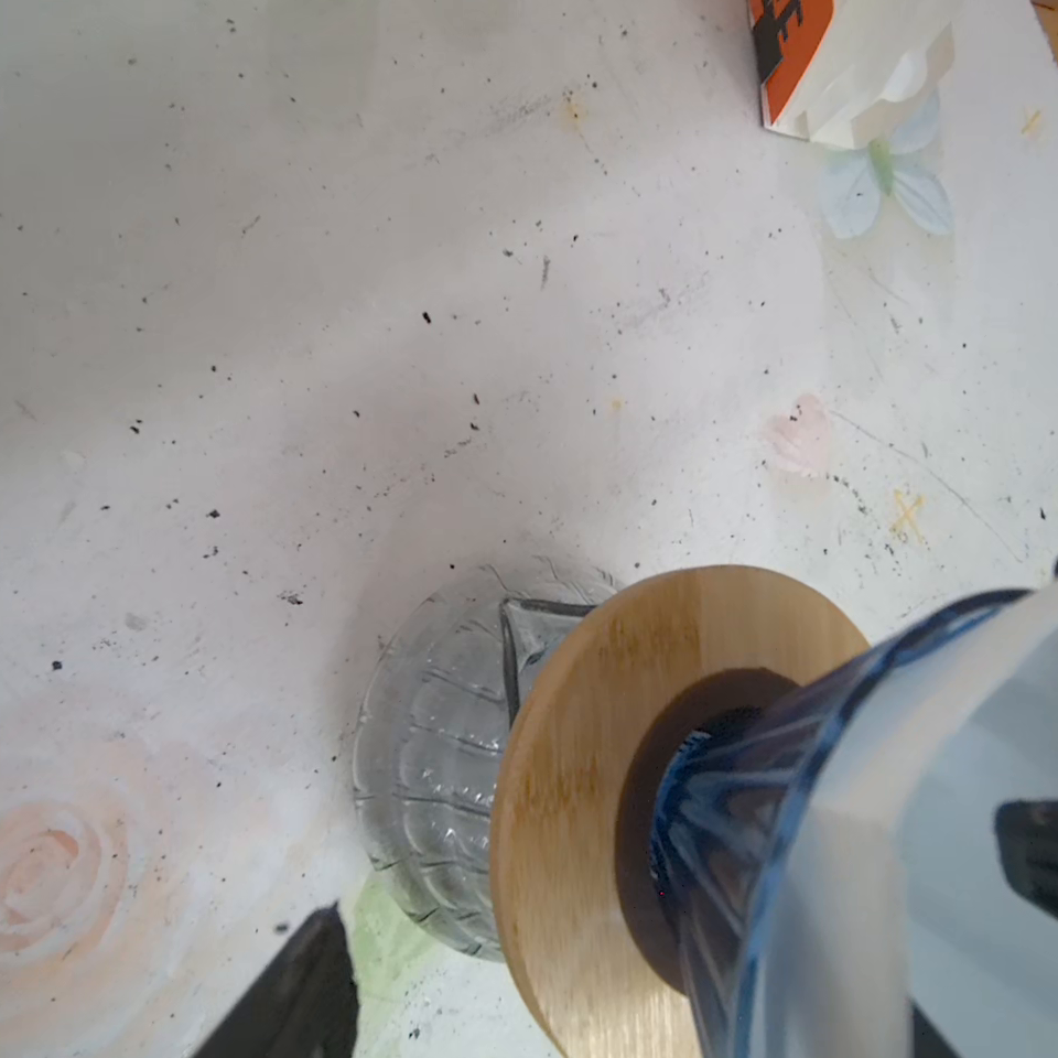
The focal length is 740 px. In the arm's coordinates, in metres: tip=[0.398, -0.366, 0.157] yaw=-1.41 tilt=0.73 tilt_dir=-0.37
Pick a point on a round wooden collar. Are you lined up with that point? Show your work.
Round wooden collar: pixel (576, 810)
Spot straight below the gripper: (482, 880)
Gap right in the picture ~ 0.017 m
Gap up in the picture ~ 0.009 m
Picture right, in the arm's axes = (cos(yaw), sin(yaw)) = (cos(-1.41), sin(-1.41)) = (0.160, -0.987)
Picture up, in the arm's axes = (-sin(yaw), cos(yaw)) = (0.987, 0.160)
Move = gap right * picture right + gap up * picture up = 0.017 * (0.160, -0.987) + 0.009 * (0.987, 0.160) = (0.012, -0.015) m
Goal = tip + move = (0.398, -0.366) + (0.012, -0.015) = (0.410, -0.381) m
Distance to move = sqrt(0.012**2 + (-0.015)**2) = 0.019 m
Lined up (within 0.02 m)? 0.019 < 0.02, so yes
